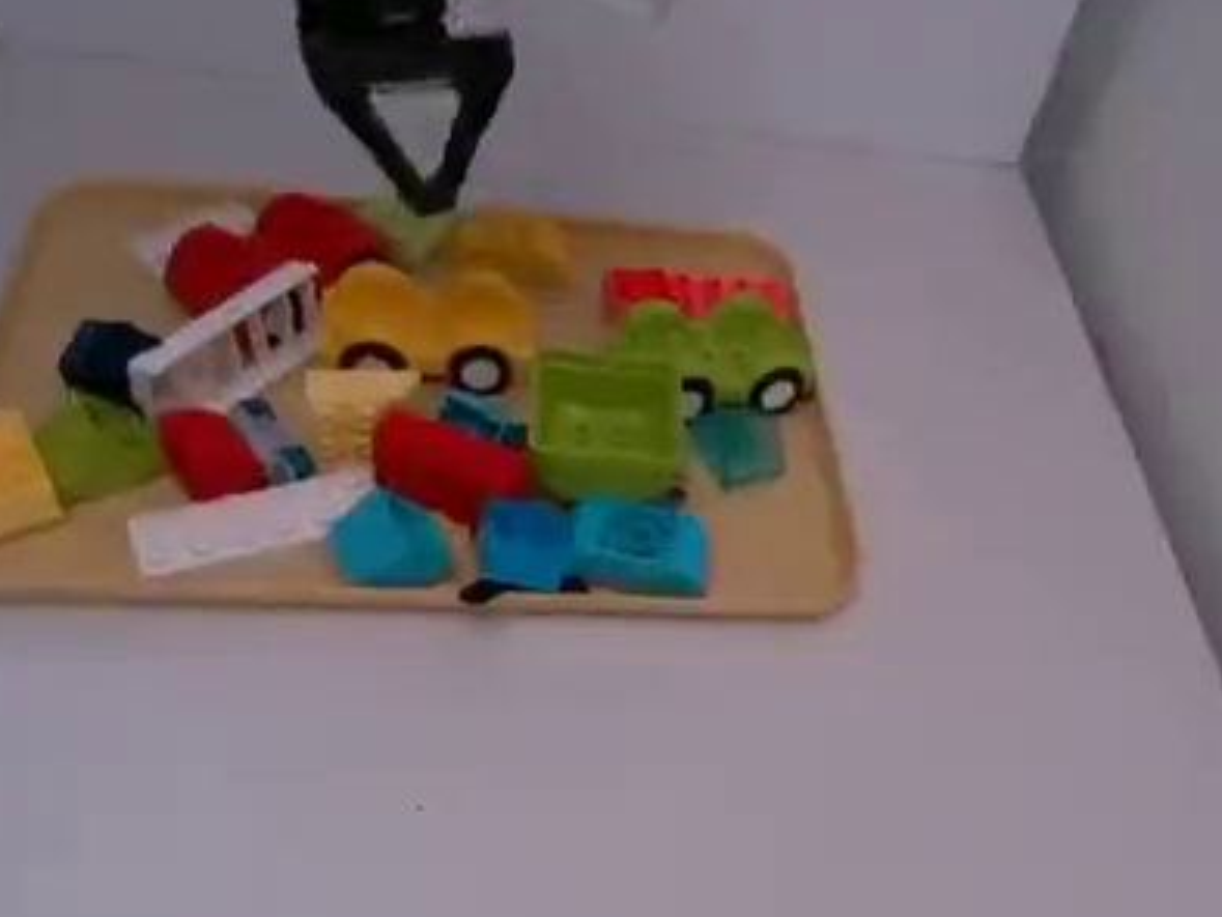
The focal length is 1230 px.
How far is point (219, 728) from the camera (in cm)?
44.3
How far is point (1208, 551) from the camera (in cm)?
60.9
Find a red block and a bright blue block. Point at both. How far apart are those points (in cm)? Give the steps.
Red block: at (430, 461), depth: about 50.0 cm
Bright blue block: at (527, 536), depth: about 48.7 cm
Difference in the image plane: about 5.3 cm
Depth difference = 50.0 - 48.7 = 1.3 cm
Distance = sqrt(difference in the image plane^2 + depth difference^2) = sqrt(5.3^2 + 1.3^2) = 5.5 cm
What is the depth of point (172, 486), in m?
0.50
